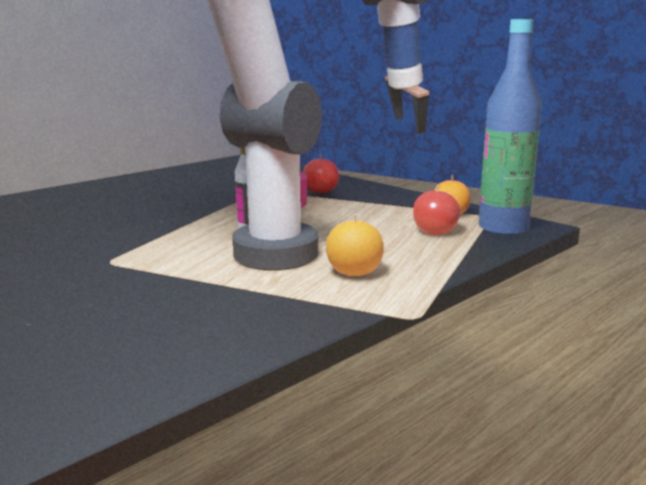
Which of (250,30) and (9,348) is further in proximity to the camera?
(250,30)

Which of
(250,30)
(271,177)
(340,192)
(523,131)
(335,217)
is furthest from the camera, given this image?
(340,192)

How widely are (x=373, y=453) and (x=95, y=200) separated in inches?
33.98

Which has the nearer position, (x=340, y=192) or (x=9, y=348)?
(x=9, y=348)

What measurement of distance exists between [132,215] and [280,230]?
0.352 metres

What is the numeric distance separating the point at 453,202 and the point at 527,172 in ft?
0.382

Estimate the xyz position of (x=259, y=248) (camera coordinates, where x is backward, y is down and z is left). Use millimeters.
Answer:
(-796, 7, 79)

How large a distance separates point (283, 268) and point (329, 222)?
21.7 cm

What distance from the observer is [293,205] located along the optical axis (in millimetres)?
813

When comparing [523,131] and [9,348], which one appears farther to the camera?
[523,131]

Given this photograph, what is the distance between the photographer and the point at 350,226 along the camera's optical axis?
2.512 ft

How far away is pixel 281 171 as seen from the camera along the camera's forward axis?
31.02 inches

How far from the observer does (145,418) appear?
19.94 inches

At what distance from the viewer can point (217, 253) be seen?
872 mm

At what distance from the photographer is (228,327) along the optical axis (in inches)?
25.88

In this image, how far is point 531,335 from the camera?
81.19 inches

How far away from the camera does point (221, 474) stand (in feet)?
4.713

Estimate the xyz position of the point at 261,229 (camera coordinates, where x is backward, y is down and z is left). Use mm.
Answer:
(-814, -16, 79)

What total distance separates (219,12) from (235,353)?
1.202 ft

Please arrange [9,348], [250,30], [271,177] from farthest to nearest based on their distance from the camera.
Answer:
[271,177], [250,30], [9,348]

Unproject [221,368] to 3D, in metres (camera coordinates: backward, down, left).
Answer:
(-0.580, 0.115, 0.093)

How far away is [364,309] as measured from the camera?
0.696 meters

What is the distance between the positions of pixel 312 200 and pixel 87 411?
67.1 centimetres
